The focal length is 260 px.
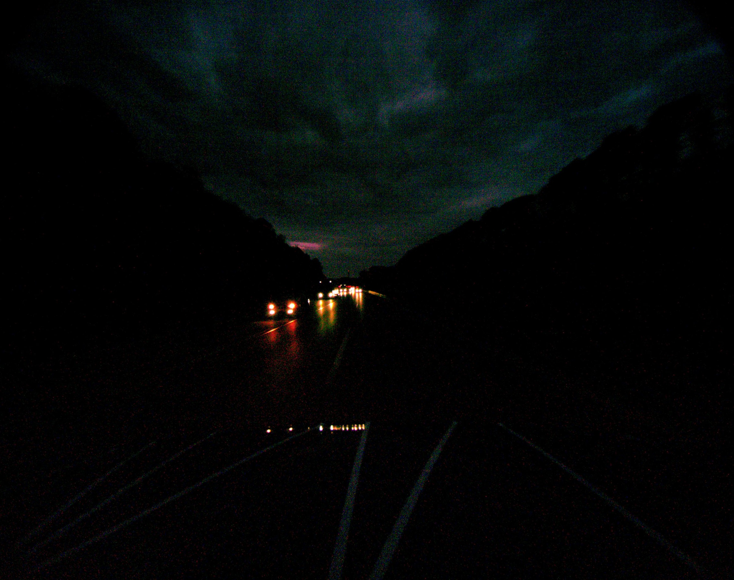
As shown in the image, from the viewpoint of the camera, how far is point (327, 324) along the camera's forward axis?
12506 millimetres

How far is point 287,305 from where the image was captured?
15997mm

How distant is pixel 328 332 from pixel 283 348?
103 inches

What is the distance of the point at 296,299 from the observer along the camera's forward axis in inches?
706

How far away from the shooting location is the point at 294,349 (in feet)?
24.7

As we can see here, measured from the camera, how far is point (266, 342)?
8686mm

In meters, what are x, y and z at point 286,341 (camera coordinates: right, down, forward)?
(-2.79, 1.65, 8.74)

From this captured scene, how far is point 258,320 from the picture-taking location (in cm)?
1556

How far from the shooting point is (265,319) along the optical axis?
15.9 meters

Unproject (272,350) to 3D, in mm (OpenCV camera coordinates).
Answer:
(-2766, 1666, 7427)

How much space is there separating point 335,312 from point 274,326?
7053 mm

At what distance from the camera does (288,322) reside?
1412 cm

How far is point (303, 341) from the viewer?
8.51 metres

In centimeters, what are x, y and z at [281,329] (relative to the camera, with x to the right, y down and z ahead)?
(-390, 166, 1160)
